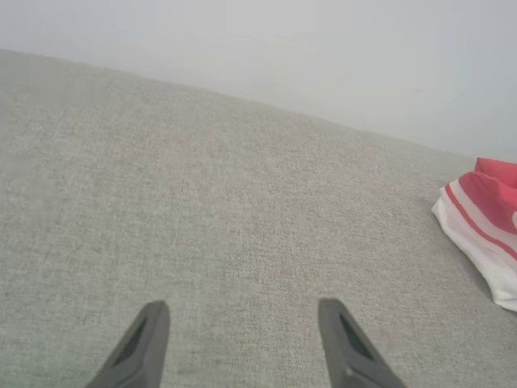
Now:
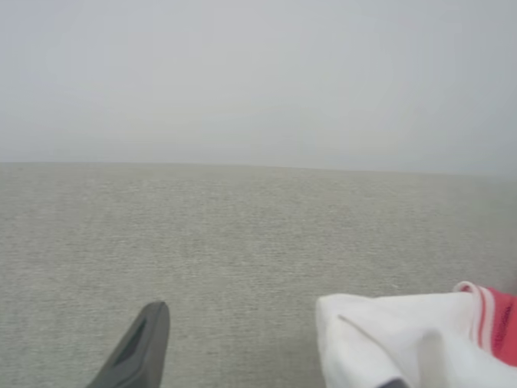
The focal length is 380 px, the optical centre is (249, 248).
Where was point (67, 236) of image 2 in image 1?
[99, 121]
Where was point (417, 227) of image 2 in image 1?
[412, 175]
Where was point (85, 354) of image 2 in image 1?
[122, 214]
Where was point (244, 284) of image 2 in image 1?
[262, 188]
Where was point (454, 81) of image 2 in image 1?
[457, 68]
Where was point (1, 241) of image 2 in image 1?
[34, 113]
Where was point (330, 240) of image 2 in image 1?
[337, 170]
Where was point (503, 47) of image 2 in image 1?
[506, 44]
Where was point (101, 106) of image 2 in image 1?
[125, 19]
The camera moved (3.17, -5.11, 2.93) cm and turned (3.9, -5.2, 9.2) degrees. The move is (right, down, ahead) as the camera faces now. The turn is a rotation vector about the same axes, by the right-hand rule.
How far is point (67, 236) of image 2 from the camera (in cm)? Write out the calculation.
Same point in image 1: (99, 121)
Lens distortion: small
Without the rotation = (99, 121) rotated by (-3.9, 5.2, -9.2) degrees = (124, 174)
Parallax in y = 174 - 236 = -62 px
Pixels from centre = 174 - 248 = -74 px
Depth = (focal length * move down - pixels from centre * move ahead) / parallax = (380 * (-5.11) - (-74) * 2.93) / (-62) = (-1941.8 - (-216.82)) / (-62) = -1724.98 / (-62) = 27.8 cm
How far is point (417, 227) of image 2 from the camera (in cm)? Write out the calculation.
Same point in image 1: (412, 175)
Lens distortion: small
Without the rotation = (412, 175) rotated by (-3.9, 5.2, -9.2) degrees = (440, 170)
Parallax in y = 170 - 227 = -57 px
Pixels from centre = 170 - 248 = -78 px
Depth = (focal length * move down - pixels from centre * move ahead) / parallax = (380 * (-5.11) - (-78) * 2.93) / (-57) = (-1941.8 - (-228.54)) / (-57) = -1713.26 / (-57) = 30.1 cm
